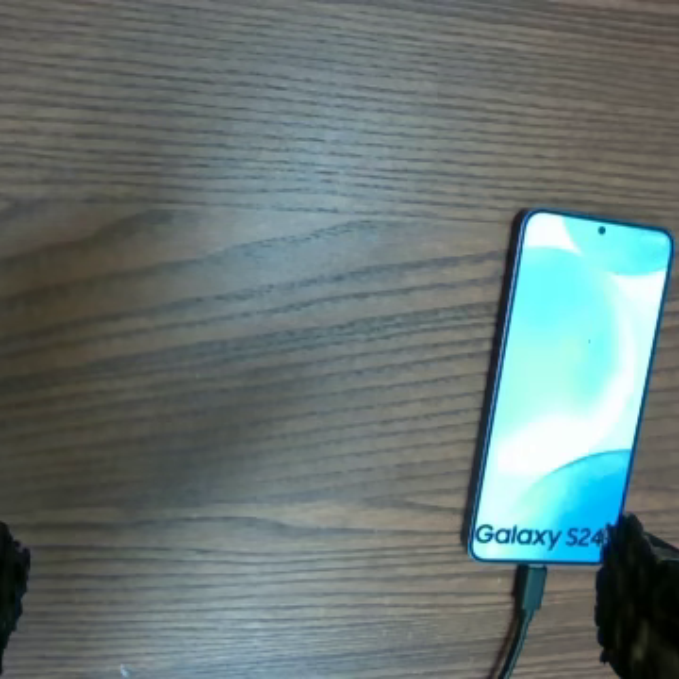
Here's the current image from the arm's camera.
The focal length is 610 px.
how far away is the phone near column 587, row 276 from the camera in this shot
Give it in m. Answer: 0.27
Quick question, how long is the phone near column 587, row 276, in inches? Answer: 6
